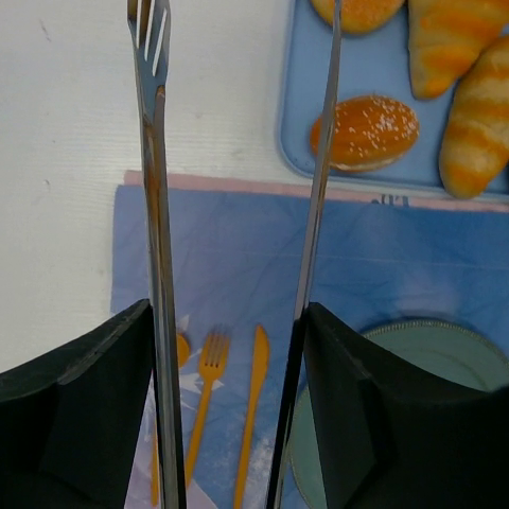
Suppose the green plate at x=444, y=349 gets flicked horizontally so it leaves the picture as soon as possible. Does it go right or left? right
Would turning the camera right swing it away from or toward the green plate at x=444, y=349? toward
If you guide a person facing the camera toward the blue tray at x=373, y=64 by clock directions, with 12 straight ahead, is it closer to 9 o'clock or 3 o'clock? 9 o'clock
